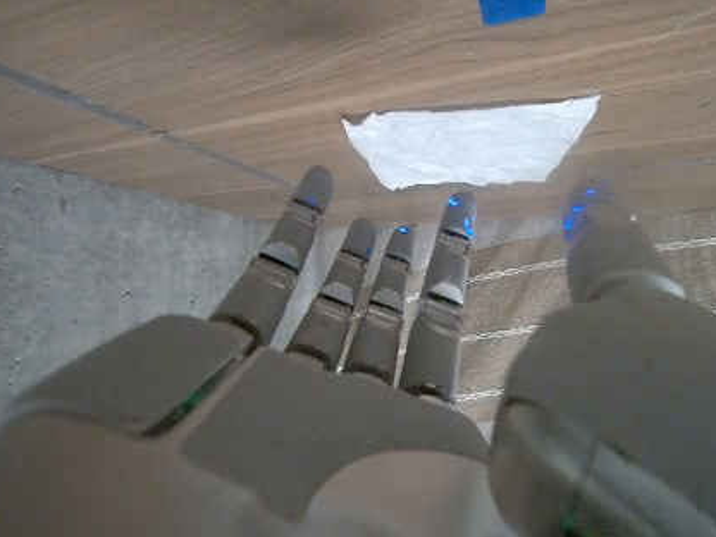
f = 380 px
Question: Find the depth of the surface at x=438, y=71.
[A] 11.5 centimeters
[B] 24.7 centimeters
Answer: [B] 24.7 centimeters

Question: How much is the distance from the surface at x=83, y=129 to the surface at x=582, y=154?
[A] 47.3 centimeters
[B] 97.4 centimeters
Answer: [A] 47.3 centimeters

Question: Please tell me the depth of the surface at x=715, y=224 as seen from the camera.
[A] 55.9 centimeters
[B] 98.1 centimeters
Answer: [A] 55.9 centimeters

